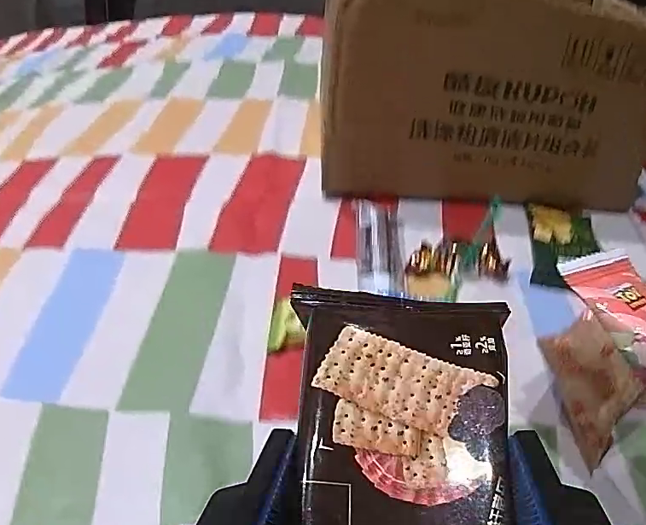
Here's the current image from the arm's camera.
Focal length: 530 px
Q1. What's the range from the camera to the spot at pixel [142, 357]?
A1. approximately 0.243 m

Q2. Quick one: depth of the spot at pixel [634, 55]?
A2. approximately 0.267 m

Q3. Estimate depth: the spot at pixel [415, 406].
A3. approximately 0.115 m

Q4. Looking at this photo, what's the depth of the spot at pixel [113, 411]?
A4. approximately 0.219 m

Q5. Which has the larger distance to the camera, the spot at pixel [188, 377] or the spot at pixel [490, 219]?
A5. the spot at pixel [490, 219]

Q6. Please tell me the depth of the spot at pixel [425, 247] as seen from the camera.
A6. approximately 0.296 m

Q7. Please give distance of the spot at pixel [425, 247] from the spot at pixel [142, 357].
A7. approximately 0.165 m

